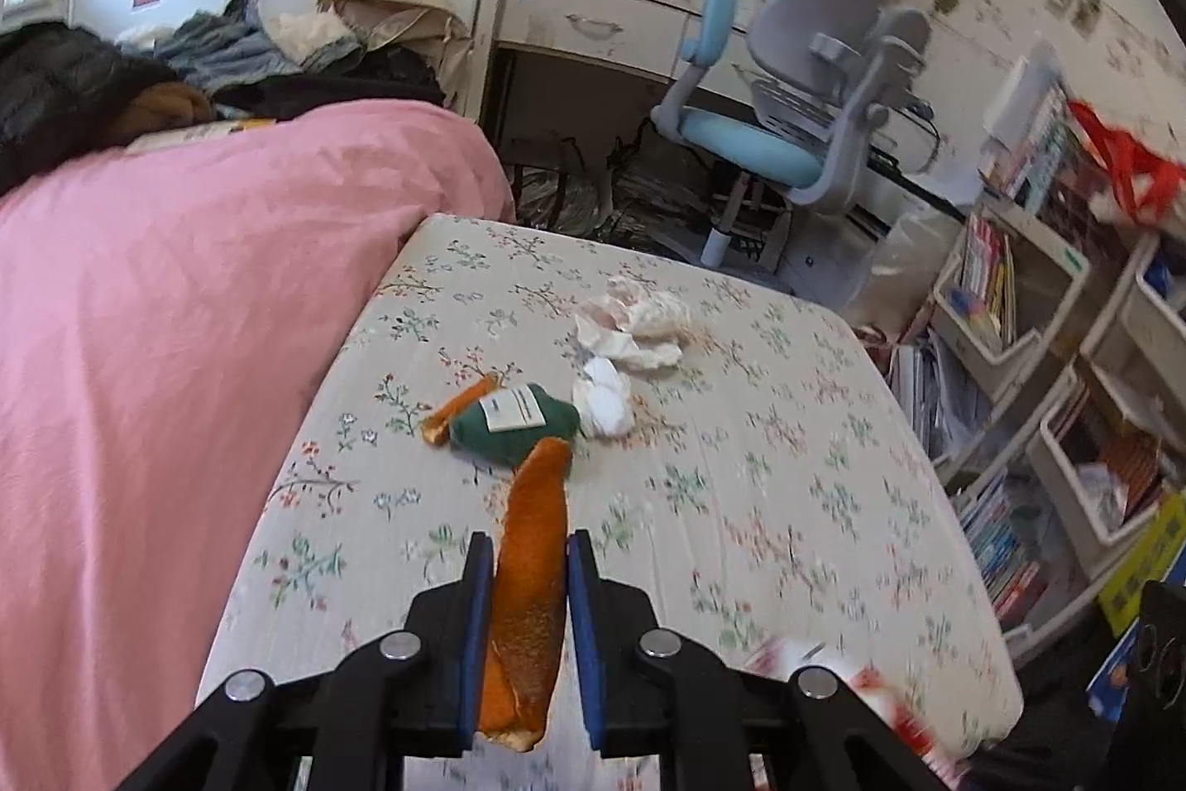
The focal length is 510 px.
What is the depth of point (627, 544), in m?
0.254
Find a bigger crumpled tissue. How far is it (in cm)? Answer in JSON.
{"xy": [634, 325], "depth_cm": 35.6}
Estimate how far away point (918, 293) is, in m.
0.814
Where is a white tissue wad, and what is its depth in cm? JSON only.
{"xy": [605, 404], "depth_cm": 30.2}
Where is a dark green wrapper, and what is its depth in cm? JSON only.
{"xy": [514, 420], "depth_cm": 26.6}
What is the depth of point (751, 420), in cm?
34.9
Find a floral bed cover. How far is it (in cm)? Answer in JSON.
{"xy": [779, 466], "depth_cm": 32.0}
